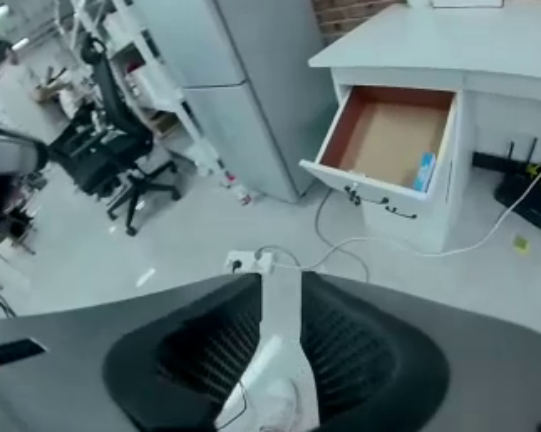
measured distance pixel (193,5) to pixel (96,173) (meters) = 1.2
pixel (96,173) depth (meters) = 1.4
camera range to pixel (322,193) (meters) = 1.3
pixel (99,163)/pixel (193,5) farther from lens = pixel (99,163)
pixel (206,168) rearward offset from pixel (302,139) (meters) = 0.4
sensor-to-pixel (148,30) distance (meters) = 0.9
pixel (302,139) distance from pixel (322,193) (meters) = 0.3
